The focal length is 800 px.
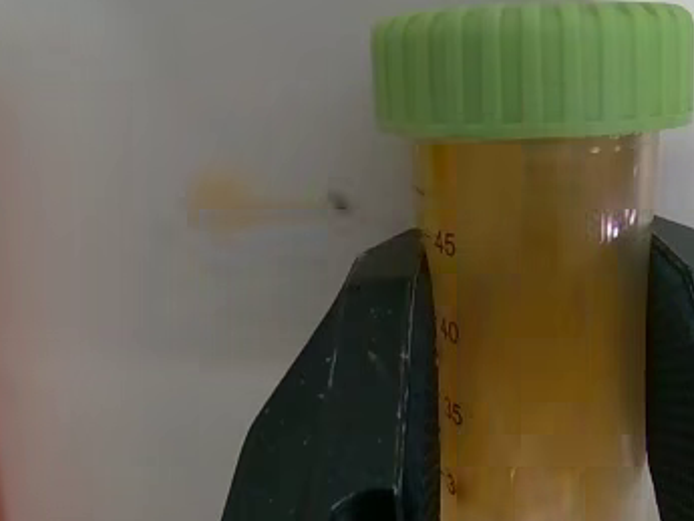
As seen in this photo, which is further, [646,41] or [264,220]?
[264,220]

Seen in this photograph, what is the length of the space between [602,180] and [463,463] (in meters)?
0.036

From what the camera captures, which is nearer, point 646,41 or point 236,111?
point 646,41

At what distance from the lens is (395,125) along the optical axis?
0.082 m

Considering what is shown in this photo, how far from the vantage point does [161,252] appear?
112 millimetres

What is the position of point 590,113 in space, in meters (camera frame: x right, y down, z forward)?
(0.023, -0.014, 0.073)

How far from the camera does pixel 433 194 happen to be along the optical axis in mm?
86

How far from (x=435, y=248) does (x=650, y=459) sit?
0.110 feet

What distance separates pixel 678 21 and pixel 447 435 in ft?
0.169

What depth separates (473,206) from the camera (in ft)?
0.271

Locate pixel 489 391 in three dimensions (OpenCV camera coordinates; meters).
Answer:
(0.015, 0.014, 0.086)

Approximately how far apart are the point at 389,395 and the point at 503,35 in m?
0.034

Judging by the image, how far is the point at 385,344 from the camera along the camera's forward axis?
0.247 feet

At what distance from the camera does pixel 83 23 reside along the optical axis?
105 mm

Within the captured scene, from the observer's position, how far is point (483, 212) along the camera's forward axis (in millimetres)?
82

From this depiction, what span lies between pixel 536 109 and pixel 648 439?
1.60 inches

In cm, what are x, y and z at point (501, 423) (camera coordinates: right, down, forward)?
(1.7, 1.8, 8.7)

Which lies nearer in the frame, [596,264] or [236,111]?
[596,264]

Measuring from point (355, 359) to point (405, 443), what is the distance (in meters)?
0.011

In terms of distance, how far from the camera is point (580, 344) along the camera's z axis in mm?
83

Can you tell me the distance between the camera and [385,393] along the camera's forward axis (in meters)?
0.070
